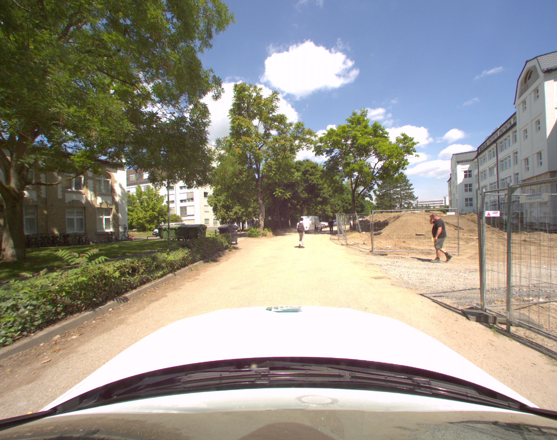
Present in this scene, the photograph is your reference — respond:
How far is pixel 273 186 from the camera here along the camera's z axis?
75.1 ft

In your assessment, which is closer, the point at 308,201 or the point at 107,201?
the point at 107,201

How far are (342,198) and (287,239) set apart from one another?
54.0 m

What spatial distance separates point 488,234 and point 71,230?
3372cm

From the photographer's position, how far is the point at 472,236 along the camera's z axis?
50.5 ft

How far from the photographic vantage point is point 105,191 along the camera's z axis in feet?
72.3

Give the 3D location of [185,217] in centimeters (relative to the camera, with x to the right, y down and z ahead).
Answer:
(-2133, -49, 5137)

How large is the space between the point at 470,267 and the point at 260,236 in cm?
1602

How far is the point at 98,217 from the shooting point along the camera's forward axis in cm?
2108

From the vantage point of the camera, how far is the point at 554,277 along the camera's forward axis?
5470 millimetres

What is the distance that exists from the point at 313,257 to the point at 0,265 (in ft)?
35.7

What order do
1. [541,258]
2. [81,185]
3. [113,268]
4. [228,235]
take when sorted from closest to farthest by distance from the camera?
1. [113,268]
2. [541,258]
3. [228,235]
4. [81,185]

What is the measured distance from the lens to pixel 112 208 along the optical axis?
21897 mm

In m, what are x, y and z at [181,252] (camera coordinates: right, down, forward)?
(-3.03, 1.01, 6.96)

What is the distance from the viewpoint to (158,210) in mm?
37776

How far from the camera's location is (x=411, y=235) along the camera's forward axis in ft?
57.7

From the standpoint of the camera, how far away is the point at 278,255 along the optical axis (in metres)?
10.3

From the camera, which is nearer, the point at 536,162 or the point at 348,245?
the point at 348,245

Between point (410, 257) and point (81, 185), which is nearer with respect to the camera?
point (410, 257)

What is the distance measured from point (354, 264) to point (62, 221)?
76.8 feet

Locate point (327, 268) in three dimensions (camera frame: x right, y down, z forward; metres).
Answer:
(1.61, 1.57, 7.23)

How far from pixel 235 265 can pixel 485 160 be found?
242ft

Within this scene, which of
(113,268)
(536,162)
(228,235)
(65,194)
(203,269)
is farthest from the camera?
(536,162)
